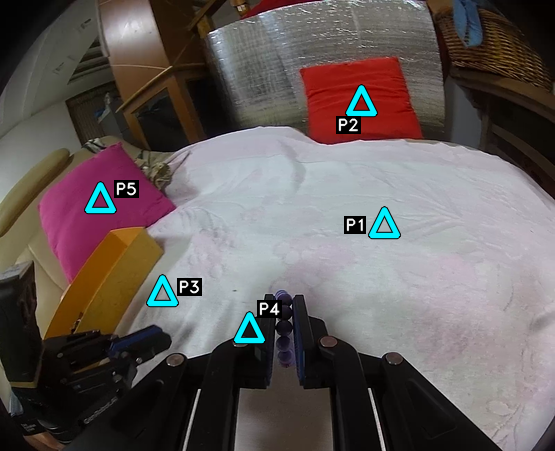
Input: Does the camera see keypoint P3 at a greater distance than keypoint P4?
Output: yes
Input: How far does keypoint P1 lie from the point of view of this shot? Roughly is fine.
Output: About 247 mm.
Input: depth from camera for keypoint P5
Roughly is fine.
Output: 398 mm from the camera.
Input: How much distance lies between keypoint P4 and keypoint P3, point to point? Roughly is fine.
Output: My estimate is 241 mm.
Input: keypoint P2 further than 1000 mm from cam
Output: no
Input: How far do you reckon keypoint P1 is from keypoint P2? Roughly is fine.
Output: About 579 mm apart.
